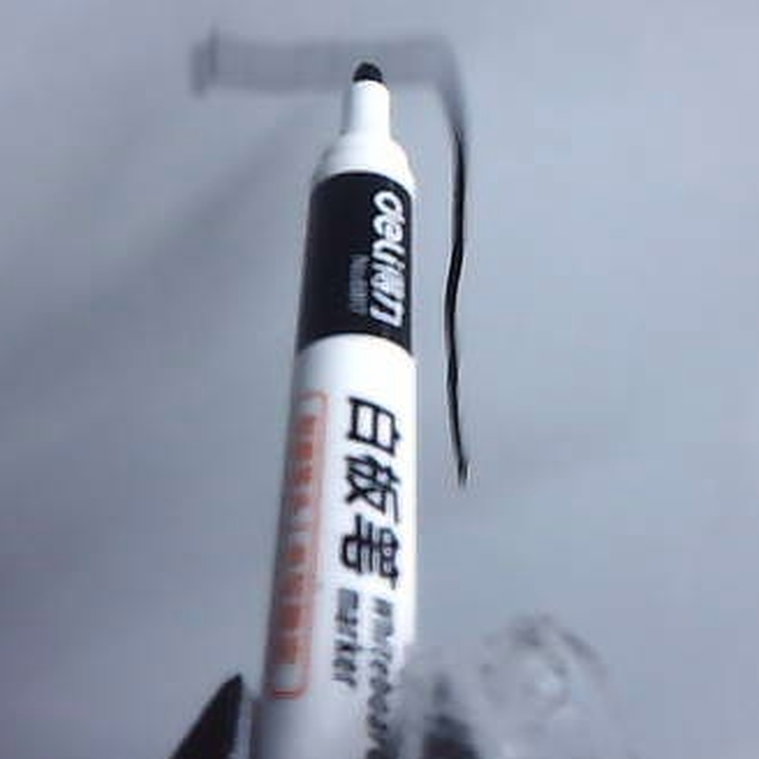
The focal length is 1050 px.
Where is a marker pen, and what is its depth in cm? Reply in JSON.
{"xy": [343, 595], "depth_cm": 9.9}
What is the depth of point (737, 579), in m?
0.277
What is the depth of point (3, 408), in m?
0.322
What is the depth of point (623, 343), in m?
0.245
